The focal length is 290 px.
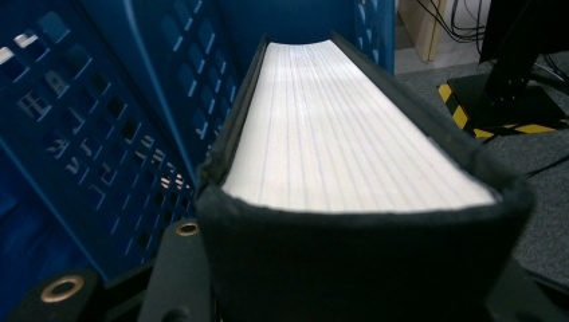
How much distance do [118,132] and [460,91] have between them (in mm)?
1337

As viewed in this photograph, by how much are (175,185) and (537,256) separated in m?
1.015

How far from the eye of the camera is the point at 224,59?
0.174 metres

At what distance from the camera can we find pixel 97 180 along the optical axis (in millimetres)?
174

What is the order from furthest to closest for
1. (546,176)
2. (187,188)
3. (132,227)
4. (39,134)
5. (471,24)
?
(471,24) → (546,176) → (187,188) → (132,227) → (39,134)

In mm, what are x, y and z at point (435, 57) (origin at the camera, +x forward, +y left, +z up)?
(1409, -739, 505)

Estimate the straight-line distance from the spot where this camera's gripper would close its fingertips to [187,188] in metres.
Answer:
0.196

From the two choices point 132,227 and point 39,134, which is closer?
point 39,134

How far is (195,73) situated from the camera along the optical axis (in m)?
0.136

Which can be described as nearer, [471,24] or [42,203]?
[42,203]

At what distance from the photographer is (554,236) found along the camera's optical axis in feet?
2.746

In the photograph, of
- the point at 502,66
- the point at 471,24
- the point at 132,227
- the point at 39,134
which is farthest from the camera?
the point at 471,24

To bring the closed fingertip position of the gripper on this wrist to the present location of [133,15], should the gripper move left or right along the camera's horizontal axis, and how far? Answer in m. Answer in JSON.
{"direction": "left", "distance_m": 0.058}

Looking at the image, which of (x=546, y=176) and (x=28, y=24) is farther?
(x=546, y=176)

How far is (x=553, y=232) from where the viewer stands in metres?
0.844

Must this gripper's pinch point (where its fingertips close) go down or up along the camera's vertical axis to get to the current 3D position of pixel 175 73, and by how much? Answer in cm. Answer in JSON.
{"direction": "up", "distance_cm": 4.2}

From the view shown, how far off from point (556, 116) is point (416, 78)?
53.2 cm

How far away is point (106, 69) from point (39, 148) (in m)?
0.073

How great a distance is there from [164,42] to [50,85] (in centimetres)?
8.6

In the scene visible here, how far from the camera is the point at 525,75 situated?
1.054m

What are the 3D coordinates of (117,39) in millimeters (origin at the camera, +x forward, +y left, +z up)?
(187, 107, 78)

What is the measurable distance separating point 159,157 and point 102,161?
0.203ft

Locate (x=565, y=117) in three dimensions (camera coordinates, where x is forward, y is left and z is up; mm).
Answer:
(1026, -999, 154)

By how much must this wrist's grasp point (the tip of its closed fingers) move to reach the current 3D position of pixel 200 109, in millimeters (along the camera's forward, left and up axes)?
(25, 48, 31)

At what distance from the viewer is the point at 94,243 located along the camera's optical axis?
16.7cm

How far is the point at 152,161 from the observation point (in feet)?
0.781

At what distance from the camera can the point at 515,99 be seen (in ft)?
3.645
